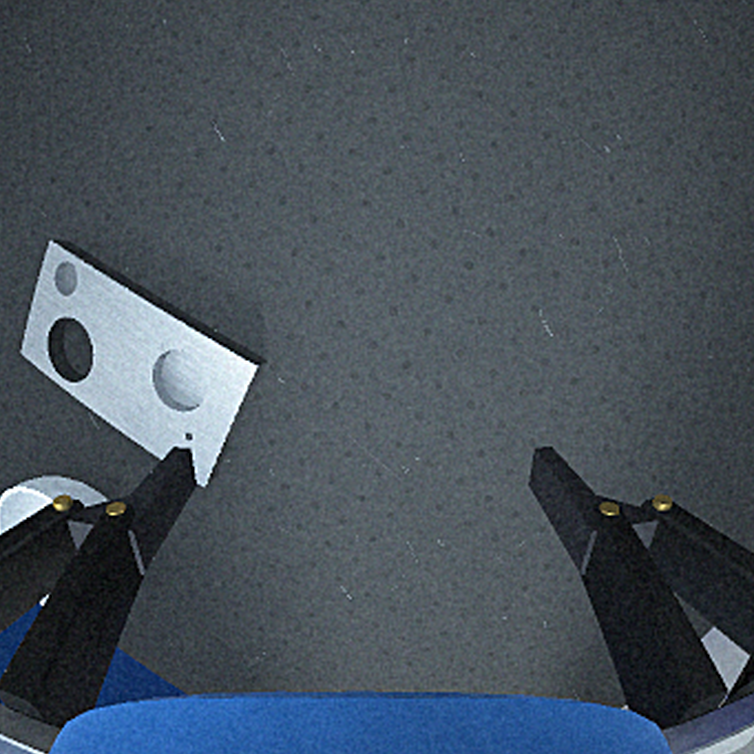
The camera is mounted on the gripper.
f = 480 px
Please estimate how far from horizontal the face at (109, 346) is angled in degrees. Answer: 0
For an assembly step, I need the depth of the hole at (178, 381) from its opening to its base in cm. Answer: 1
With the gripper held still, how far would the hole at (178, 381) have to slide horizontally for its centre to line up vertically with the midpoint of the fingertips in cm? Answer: 12
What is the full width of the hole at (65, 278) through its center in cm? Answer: 2
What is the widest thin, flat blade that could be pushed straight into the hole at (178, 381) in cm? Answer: 4
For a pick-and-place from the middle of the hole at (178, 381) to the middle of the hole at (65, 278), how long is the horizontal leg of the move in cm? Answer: 10
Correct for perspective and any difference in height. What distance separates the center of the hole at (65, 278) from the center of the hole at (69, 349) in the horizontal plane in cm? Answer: 5
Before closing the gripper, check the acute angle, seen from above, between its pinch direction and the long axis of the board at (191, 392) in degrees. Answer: 27
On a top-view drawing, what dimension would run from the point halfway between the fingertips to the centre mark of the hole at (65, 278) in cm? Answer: 21
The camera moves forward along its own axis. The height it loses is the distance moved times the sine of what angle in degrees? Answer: 74
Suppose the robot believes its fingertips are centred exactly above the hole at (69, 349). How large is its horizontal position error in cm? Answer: 20
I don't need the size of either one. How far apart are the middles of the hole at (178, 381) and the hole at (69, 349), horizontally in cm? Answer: 8
